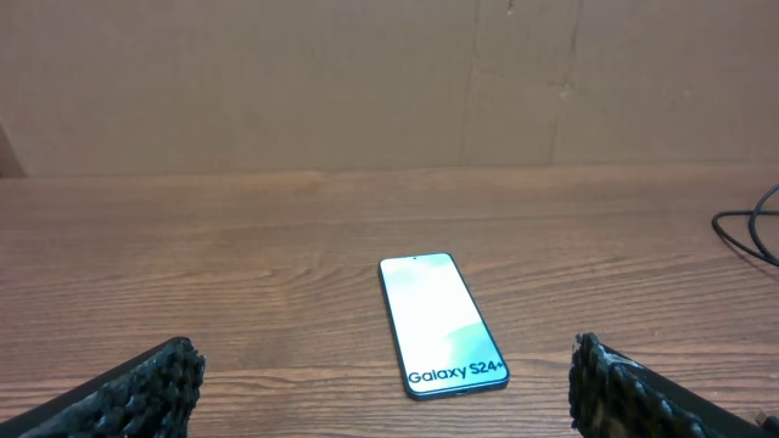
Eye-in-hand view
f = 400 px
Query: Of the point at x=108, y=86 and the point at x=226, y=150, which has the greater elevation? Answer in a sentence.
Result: It's the point at x=108, y=86.
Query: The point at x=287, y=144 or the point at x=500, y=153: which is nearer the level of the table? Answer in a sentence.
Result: The point at x=500, y=153 is lower.
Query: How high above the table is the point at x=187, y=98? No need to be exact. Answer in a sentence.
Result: It's 112 mm up.
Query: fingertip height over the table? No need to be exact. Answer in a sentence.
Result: I'd estimate 168 mm.
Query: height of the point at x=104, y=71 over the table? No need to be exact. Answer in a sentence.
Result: Its height is 151 mm.
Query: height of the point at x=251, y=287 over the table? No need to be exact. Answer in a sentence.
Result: It's 0 mm up.
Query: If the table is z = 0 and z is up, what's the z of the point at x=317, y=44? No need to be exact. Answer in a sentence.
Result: Its height is 180 mm.
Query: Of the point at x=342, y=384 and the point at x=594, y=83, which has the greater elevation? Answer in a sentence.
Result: It's the point at x=594, y=83.
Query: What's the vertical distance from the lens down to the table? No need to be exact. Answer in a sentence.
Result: The camera is at 245 mm.
